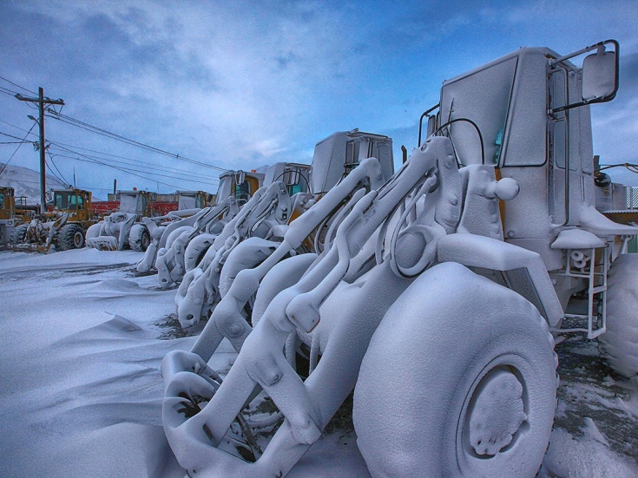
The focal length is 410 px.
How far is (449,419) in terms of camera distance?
57.8 inches

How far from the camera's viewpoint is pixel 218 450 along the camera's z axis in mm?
1601

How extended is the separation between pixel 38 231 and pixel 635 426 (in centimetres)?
1940

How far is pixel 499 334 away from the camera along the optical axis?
1.58 m

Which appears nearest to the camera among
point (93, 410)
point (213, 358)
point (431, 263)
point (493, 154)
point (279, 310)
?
point (279, 310)

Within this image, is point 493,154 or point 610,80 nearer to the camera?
point 610,80

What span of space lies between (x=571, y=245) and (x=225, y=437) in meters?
2.35

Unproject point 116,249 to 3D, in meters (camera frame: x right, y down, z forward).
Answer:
(-6.85, 0.35, 14.01)

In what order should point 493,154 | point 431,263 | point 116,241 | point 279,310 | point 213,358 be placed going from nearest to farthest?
point 279,310 → point 431,263 → point 493,154 → point 213,358 → point 116,241

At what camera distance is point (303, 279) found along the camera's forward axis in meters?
1.72

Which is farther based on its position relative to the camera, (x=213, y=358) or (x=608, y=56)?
(x=213, y=358)

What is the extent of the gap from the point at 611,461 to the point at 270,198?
157 inches

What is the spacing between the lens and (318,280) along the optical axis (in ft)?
5.65

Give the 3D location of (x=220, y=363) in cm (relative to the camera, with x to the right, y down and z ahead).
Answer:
(-85, 108, 356)

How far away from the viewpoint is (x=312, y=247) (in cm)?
469

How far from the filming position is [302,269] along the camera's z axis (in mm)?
2724

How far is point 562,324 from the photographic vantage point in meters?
4.57

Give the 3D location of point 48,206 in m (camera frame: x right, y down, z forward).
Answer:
(-13.19, -1.57, 20.25)

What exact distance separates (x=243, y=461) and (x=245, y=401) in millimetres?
228

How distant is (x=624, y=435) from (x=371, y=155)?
19.1 ft

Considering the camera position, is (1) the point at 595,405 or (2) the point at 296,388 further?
(1) the point at 595,405

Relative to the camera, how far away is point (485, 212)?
6.96ft

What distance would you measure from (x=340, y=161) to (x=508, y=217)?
503cm
